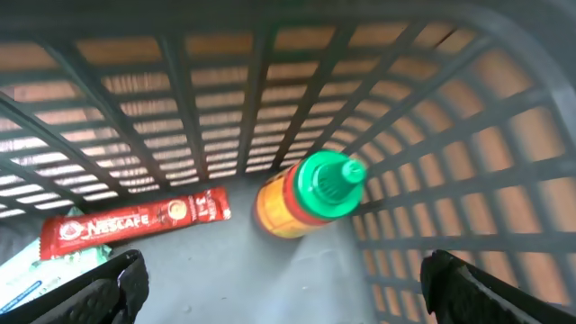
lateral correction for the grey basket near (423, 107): right
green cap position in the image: (310, 194)
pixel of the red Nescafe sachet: (135, 223)
